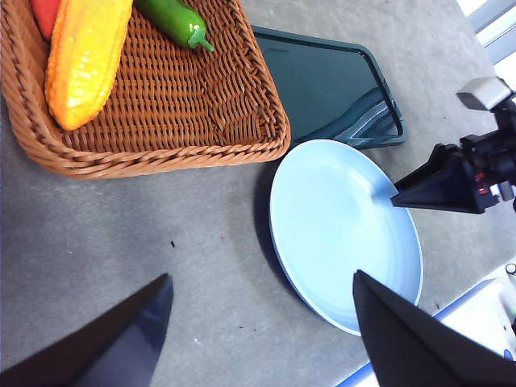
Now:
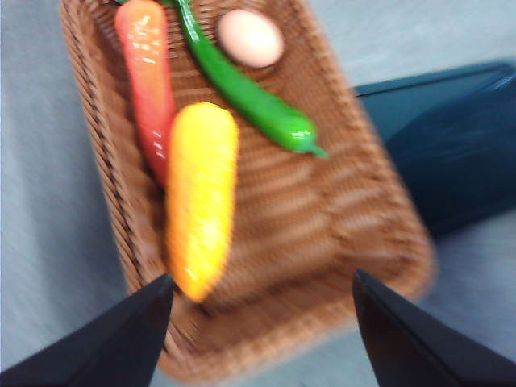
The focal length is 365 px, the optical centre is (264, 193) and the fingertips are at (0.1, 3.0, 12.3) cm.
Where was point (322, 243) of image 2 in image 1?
[201, 130]
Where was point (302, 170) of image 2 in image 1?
[191, 68]
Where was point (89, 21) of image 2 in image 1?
out of view
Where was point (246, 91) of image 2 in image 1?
out of view
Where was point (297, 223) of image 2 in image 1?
[179, 110]
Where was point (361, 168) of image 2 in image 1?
[242, 65]
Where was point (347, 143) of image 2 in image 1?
[233, 44]
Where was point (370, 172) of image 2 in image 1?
[249, 68]
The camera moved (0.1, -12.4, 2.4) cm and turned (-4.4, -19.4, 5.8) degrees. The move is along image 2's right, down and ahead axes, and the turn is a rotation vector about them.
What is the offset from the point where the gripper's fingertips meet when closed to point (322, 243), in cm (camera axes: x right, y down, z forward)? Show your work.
Match in image 1: (201, 130)
Lens distortion: small
With the camera's turn undone = (201, 130) rotated by (4.4, 19.4, -5.8) degrees = (318, 101)
Parallax in y = 101 - 243 = -142 px
Pixels from centre = 101 - 193 = -92 px
Depth = (focal length * move down - pixels from centre * move ahead) / parallax = (365 * (-12.4) - (-92) * 2.4) / (-142) = (-4526 - (-220.8)) / (-142) = -4305.2 / (-142) = 30.3 cm
Right of the camera = (x - centre x) * depth / focal length = (322 - 264) * 30.3 / 365 = 4.8 cm
Down from the camera = (y - centre y) * depth / focal length = (243 - 193) * 30.3 / 365 = 4.2 cm
From the fingertips = (right, down, depth) - fingertips = (4.8, 4.2, 30.3) - (0.1, 3.0, 12.3) = (4.7, 1.2, 18.0) cm
Between the fingers? no
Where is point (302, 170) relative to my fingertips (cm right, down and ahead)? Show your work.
Match in image 1: (191, 68)
Lens distortion: small
With the camera's turn undone = (191, 68) rotated by (4.4, 19.4, -5.8) degrees = (301, 40)
Parallax in y = 40 - 170 = -130 px
Pixels from centre = 40 - 193 = -153 px
Depth = (focal length * move down - pixels from centre * move ahead) / parallax = (365 * (-12.4) - (-153) * 2.4) / (-130) = (-4526 - (-367.2)) / (-130) = -4158.8 / (-130) = 32.0 cm
Right of the camera = (x - centre x) * depth / focal length = (302 - 264) * 32.0 / 365 = 3.3 cm
Down from the camera = (y - centre y) * depth / focal length = (170 - 193) * 32.0 / 365 = -2.0 cm
From the fingertips = (right, down, depth) - fingertips = (3.3, -2.0, 32.0) - (0.1, 3.0, 12.3) = (3.2, -5.0, 19.7) cm
Between the fingers? no
